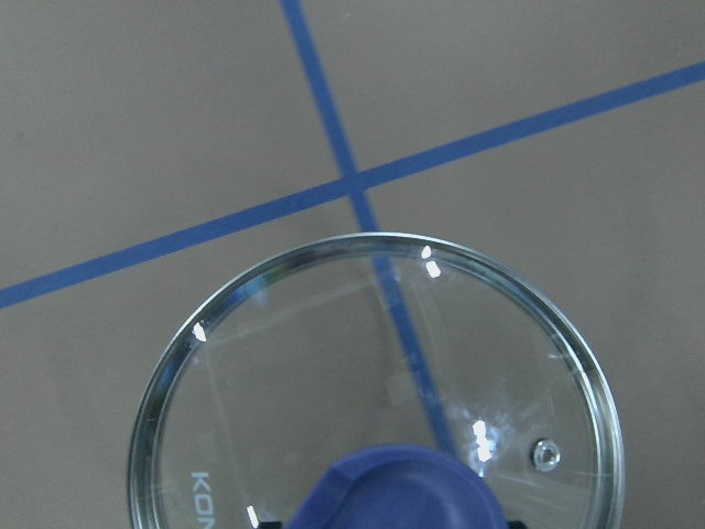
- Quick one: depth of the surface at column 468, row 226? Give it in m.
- roughly 0.285 metres
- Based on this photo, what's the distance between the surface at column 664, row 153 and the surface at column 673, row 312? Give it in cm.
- roughly 8.9 centimetres
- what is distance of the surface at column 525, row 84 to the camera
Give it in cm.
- roughly 28.4 centimetres
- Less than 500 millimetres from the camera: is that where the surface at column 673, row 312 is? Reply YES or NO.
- YES
